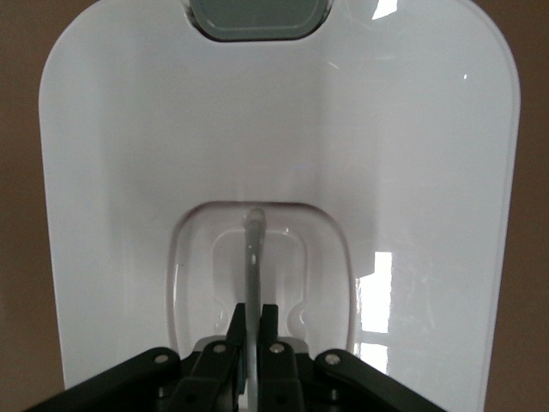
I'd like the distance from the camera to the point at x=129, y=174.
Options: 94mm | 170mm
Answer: 170mm
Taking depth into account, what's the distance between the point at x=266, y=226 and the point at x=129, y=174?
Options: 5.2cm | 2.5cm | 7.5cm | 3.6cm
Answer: 7.5cm
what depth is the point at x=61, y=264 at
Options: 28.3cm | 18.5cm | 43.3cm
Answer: 18.5cm
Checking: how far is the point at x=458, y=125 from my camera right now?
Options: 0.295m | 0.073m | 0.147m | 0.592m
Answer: 0.147m
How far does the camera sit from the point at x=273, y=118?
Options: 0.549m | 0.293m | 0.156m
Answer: 0.156m
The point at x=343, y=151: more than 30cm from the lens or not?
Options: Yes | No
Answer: No
